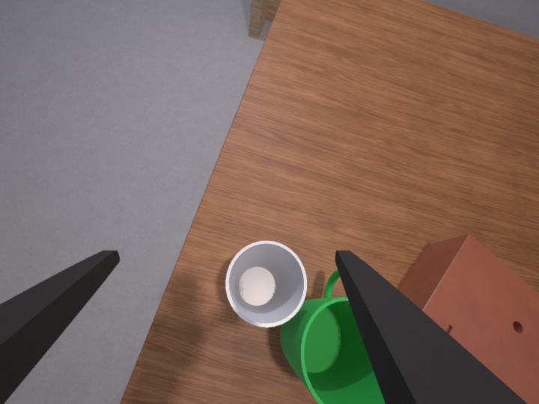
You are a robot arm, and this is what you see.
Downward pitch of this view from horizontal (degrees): 67
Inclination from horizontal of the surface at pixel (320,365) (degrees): 0
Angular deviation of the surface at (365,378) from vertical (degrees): 1
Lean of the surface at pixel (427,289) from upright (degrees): 0
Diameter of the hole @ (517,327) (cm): 1.3
